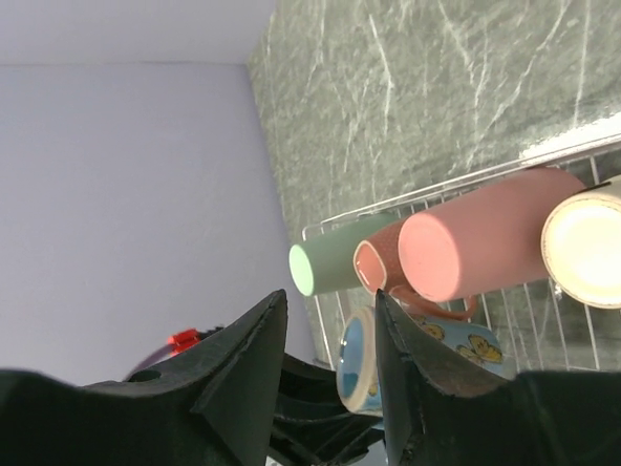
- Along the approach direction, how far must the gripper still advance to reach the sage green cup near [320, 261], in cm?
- 19.2 centimetres
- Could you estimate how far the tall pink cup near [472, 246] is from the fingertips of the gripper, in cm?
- 13.0 centimetres
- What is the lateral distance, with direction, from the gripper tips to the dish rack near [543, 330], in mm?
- Right 205 millimetres
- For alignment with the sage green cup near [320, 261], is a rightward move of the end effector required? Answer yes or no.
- No
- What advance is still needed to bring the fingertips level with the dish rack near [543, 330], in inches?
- 4.8 inches
